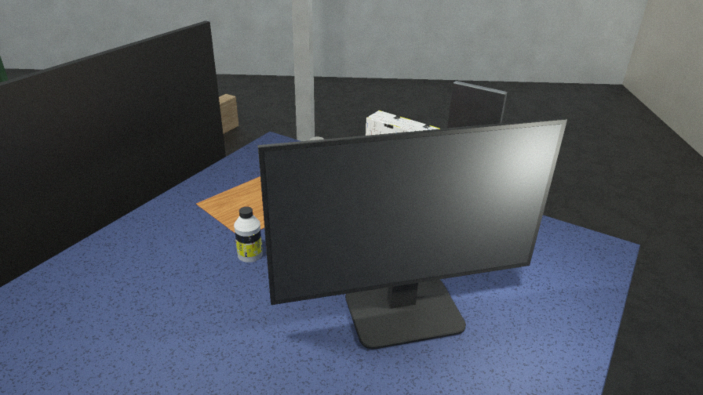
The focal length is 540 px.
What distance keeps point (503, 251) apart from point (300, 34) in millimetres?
1961

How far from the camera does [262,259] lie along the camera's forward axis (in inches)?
49.70

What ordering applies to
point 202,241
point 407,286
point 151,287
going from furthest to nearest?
point 202,241 → point 151,287 → point 407,286

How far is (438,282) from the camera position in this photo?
3.908ft

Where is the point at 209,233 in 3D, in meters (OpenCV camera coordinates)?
(-0.351, 0.088, 1.343)

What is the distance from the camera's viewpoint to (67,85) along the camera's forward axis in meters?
1.40

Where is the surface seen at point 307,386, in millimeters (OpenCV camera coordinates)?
(-78, 337, 965)

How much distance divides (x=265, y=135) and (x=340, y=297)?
2.679 ft

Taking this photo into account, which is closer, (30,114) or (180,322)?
(180,322)

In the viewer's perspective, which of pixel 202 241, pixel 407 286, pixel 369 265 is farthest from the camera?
pixel 202 241

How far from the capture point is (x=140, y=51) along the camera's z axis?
156.7 cm

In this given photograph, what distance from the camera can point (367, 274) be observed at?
3.413 feet

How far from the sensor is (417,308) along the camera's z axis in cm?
112.2

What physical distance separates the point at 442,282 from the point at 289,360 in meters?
0.38

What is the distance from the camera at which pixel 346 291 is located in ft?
3.45

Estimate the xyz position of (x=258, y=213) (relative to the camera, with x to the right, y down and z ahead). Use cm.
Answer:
(-24.3, 4.2, 141.6)

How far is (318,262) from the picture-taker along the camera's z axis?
0.99 m

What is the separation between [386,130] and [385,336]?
1.942 ft

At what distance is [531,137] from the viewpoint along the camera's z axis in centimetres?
95.9

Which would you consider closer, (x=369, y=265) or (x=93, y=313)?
(x=369, y=265)

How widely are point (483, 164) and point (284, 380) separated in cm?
52.7

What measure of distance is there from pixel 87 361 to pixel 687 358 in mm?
2049
